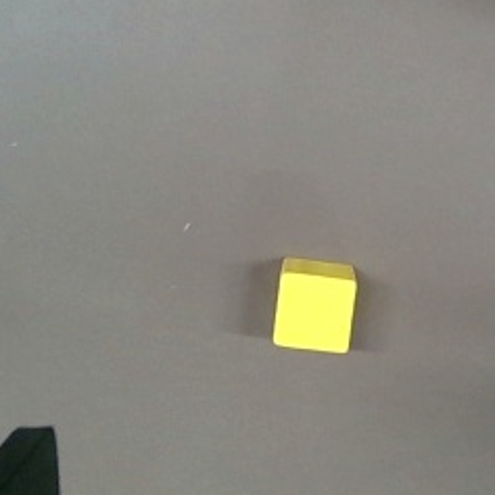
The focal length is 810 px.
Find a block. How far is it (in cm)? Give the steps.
Position in the image: (314, 305)
Edge pixels: (277, 301), (356, 310)
Apparent size = √((356 − 277)² + (310 − 301)²) = 80 px
Real size ≈ 5.2 cm
Distance from the camera = focal length × real size ÷ apparent size = 810 × 5.2 ÷ 80 = 52.6 cm
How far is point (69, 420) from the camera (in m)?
0.579
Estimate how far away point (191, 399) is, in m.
0.581
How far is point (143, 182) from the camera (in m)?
0.563
